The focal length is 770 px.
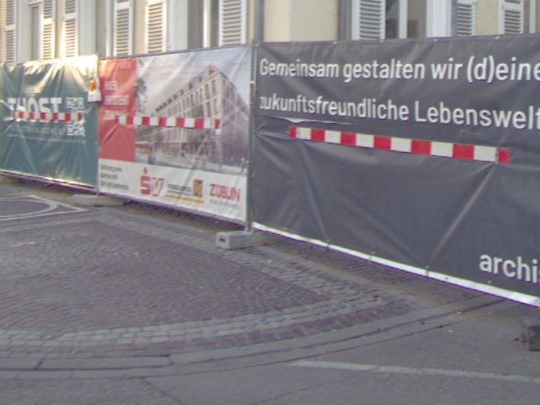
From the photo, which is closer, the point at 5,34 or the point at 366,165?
the point at 366,165

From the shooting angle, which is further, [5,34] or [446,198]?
[5,34]

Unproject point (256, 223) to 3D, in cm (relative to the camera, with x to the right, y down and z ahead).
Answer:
(-14, 20, 782)

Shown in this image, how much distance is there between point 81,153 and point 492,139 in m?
6.84

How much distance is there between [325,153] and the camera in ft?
22.7

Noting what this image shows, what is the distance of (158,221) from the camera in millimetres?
8999

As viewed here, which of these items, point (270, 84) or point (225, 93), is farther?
point (225, 93)

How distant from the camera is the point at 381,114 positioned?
20.8 ft

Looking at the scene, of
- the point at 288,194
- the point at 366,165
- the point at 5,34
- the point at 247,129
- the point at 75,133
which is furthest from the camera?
the point at 5,34

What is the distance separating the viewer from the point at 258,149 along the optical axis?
25.1 feet

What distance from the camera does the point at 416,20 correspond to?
32.9ft

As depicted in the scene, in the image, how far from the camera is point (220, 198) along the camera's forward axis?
8307 mm

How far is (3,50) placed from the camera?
14640 millimetres

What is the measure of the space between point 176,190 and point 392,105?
3604 millimetres

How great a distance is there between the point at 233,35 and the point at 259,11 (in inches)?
24.1

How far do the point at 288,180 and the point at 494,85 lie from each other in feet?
7.94

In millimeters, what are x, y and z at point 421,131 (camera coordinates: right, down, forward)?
(1179, -537, 6059)

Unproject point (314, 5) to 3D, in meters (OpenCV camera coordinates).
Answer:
(0.49, -2.08, 8.33)

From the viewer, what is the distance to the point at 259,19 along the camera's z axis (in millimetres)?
8360

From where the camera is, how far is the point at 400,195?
246 inches

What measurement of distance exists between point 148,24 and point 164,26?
0.40 metres

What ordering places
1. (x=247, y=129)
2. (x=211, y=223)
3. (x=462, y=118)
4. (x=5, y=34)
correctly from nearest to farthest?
(x=462, y=118)
(x=247, y=129)
(x=211, y=223)
(x=5, y=34)

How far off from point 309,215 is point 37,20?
9.10 metres
